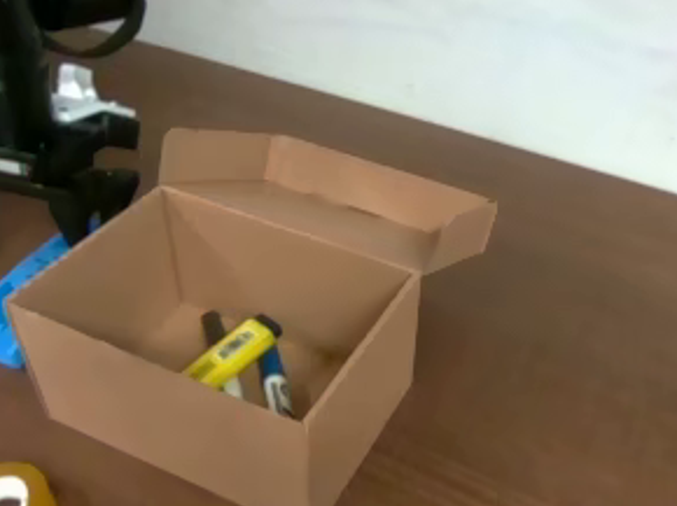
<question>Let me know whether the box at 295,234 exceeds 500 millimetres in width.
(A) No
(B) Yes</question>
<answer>A</answer>
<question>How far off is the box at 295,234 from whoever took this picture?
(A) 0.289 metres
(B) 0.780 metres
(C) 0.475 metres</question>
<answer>C</answer>
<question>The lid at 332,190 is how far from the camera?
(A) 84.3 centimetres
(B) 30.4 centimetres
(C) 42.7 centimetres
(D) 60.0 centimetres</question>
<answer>D</answer>
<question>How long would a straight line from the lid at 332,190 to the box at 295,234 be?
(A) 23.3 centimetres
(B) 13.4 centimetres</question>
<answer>B</answer>
